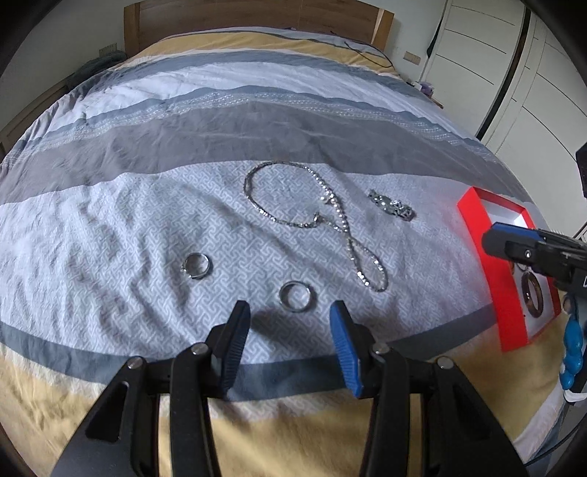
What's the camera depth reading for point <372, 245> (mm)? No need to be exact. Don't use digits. One hundred eighty millimetres.
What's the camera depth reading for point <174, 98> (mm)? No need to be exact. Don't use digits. Three hundred eight millimetres.
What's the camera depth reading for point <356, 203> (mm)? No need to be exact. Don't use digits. Two hundred four millimetres.
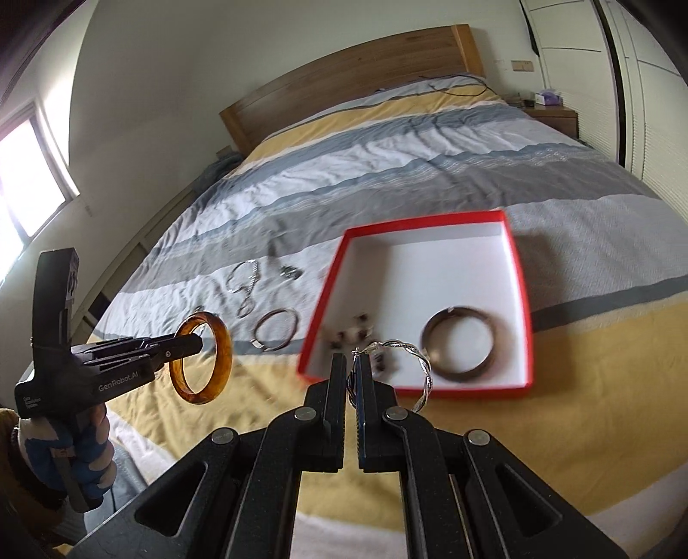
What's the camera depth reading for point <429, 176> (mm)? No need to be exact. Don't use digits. Four hundred fifty-seven millimetres.
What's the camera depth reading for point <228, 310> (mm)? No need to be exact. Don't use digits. Four hundred millimetres.
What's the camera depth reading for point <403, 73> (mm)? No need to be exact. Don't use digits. One thousand one hundred ninety-three millimetres.
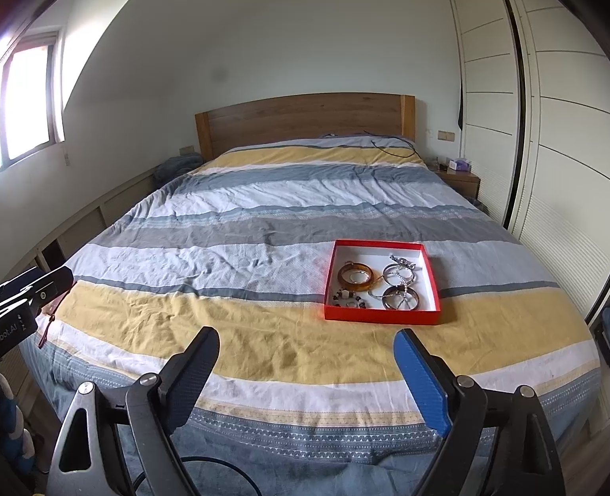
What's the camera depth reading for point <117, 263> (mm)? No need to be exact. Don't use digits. Six hundred fifteen millimetres.
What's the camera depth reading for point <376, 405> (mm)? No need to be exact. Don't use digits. Two hundred fifty-four millimetres.
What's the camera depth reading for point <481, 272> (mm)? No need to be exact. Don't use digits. Four hundred forty-seven millimetres.
